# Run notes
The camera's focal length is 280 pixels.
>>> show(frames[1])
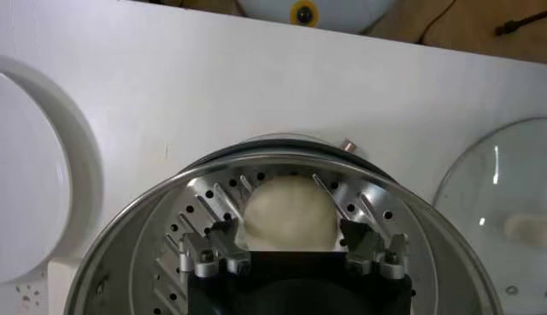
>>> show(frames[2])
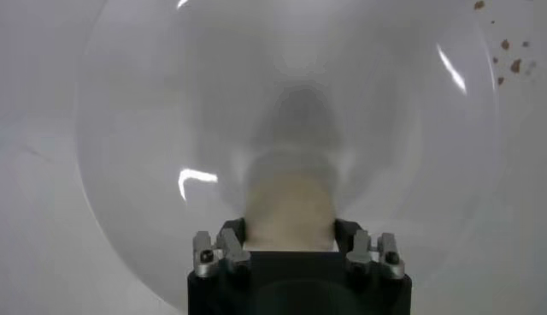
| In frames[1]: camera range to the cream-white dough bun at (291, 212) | 20.6 cm |
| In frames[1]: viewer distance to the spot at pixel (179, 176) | 16.9 cm |
